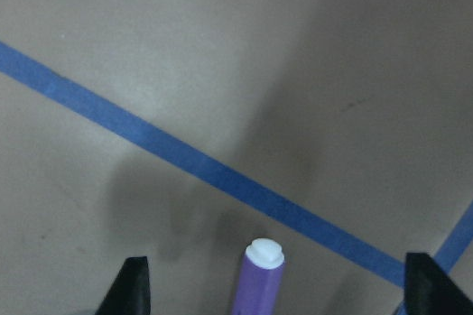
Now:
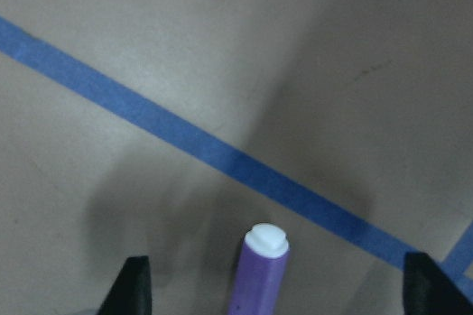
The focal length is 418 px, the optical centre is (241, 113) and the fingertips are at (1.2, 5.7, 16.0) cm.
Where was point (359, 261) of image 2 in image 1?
[348, 271]
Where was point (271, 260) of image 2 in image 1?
[269, 270]
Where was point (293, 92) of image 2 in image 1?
[287, 123]
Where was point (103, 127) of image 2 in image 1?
[121, 154]
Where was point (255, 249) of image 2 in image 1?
[254, 261]
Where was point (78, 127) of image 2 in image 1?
[100, 154]
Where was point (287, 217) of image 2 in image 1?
[283, 232]
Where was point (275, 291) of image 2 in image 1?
[273, 299]
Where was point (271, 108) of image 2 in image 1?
[267, 137]
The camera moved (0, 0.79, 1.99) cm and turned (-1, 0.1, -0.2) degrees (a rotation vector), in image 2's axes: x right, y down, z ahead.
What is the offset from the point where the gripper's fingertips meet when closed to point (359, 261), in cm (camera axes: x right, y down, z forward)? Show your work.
Match in image 1: (348, 271)
Lens distortion: small
Corrected for the turn = (348, 271) rotated by (1, -0.1, 0.2) degrees = (346, 263)
Parallax in x = 346 - 359 = -13 px
Pixels from centre = 346 - 241 = 105 px
Depth = (focal length * move right - pixels from centre * move ahead) / parallax = (418 * 0 - 105 * 1.99) / (-13) = (0 - 208.95) / (-13) = -208.95 / (-13) = 16.1 cm
Right of the camera = (x - centre x) * depth / focal length = (359 - 241) * 16.1 / 418 = 4.5 cm
Down from the camera = (y - centre y) * depth / focal length = (261 - 113) * 16.1 / 418 = 5.7 cm
From the fingertips = (right, down, depth) - fingertips = (4.5, 5.7, 16.1) - (1.2, 5.7, 16.0) = (3.3, 0.0, 0.1) cm
Would closing now pinch that exact spot? maybe
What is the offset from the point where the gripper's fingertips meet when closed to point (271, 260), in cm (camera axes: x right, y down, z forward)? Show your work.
Match in image 1: (269, 270)
Lens distortion: small
Corrected for the turn = (269, 270) rotated by (1, -0.1, 0.2) degrees = (268, 262)
Parallax in x = 268 - 271 = -3 px, too small to triangulate
Estimated depth: about 14.0 cm
Right of the camera = (x - centre x) * depth / focal length = (271 - 241) * 14.0 / 418 = 1.0 cm
Down from the camera = (y - centre y) * depth / focal length = (260 - 113) * 14.0 / 418 = 4.9 cm
From the fingertips = (right, down, depth) - fingertips = (1.0, 4.9, 14.0) - (1.2, 5.7, 16.0) = (-0.2, -0.8, -2.0) cm
Would closing now pinch that exact spot? maybe
